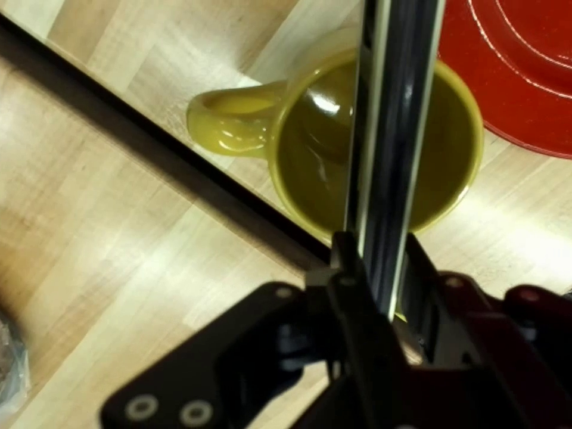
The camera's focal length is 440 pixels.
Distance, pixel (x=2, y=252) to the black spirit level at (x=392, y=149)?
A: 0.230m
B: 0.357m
B

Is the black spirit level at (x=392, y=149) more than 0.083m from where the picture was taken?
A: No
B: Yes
B

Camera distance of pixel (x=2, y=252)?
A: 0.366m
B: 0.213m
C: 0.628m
A

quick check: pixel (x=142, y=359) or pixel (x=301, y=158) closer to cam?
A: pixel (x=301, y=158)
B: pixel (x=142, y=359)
A

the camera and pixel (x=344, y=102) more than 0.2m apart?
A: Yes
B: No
A

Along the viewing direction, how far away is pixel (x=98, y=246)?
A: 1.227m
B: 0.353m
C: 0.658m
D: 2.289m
B

